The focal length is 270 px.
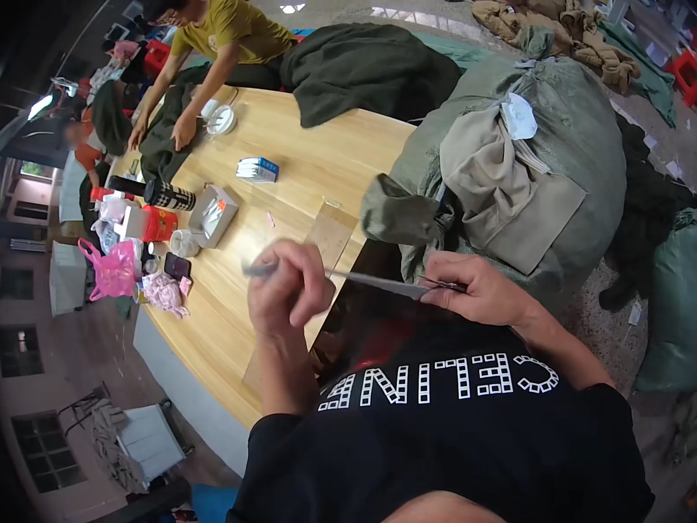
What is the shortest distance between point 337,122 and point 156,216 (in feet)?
2.19

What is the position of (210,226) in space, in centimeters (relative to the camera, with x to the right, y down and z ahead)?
(-43.7, -11.2, 76.9)

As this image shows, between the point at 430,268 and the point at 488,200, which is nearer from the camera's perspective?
the point at 430,268

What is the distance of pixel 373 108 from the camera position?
2.047 feet

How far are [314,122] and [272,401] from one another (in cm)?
65.4

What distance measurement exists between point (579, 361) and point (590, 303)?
118.6 cm

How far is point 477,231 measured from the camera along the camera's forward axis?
14.68 inches

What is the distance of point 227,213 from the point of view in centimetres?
75.0

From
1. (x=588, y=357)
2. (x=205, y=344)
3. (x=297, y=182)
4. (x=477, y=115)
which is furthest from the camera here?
(x=205, y=344)

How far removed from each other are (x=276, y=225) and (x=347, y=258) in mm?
217

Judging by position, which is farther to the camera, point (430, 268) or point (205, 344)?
point (205, 344)

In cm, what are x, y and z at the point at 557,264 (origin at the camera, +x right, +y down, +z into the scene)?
(32.7, 0.4, 33.1)

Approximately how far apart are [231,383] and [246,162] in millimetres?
658

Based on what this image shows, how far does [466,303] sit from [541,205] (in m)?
0.23

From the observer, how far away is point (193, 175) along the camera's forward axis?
2.735 ft

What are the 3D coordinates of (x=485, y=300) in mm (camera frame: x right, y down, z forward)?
(128, 36, 229)

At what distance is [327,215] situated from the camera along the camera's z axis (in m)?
0.64

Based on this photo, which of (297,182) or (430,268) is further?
(297,182)

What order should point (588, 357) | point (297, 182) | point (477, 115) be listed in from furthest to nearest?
point (297, 182) > point (477, 115) > point (588, 357)

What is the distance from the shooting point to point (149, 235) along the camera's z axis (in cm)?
75.4

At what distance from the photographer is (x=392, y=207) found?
0.28 m

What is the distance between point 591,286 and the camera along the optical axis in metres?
0.92

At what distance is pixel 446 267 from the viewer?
249mm
